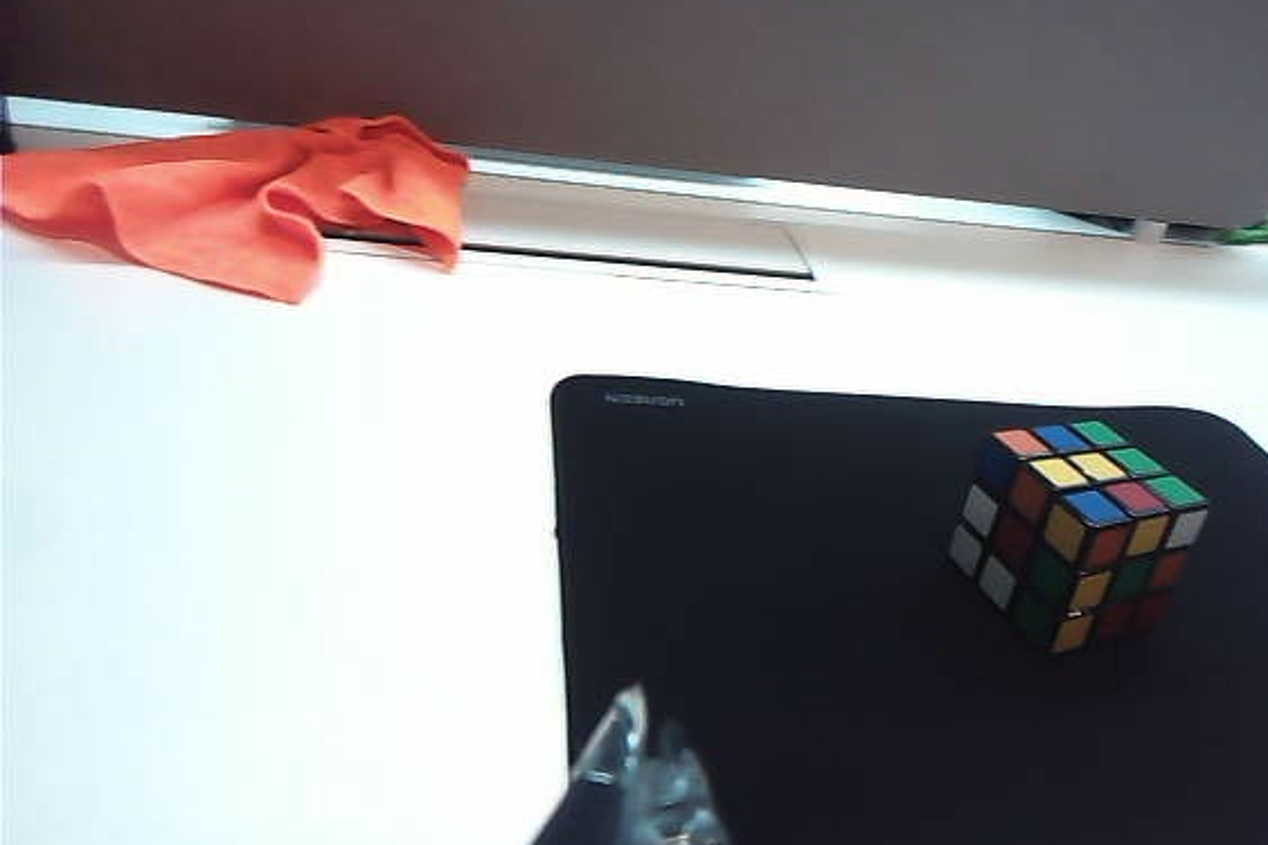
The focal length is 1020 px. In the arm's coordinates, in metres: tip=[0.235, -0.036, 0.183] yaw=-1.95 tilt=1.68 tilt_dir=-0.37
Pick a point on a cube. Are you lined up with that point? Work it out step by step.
Cube: pixel (1079, 532)
Going straight down, the gripper lands: below the picture
Gap right in the picture ≈ 0.132 m
Gap up in the picture ≈ 0.216 m
Picture right, in the arm's axes = (cos(yaw), sin(yaw)) = (cos(-1.95), sin(-1.95)) = (-0.370, -0.929)
Picture up, in the arm's axes = (-sin(yaw), cos(yaw)) = (0.929, -0.370)
Move = gap right * picture right + gap up * picture up = 0.132 * (-0.370, -0.929) + 0.216 * (0.929, -0.370) = (0.152, -0.203) m
Goal = tip + move = (0.235, -0.036) + (0.152, -0.203) = (0.387, -0.239) m
Distance to move = sqrt(0.152^2 + (-0.203)^2) = 0.254 m
Lined up (within 0.02 m)? 0.254 >= 0.02, so no
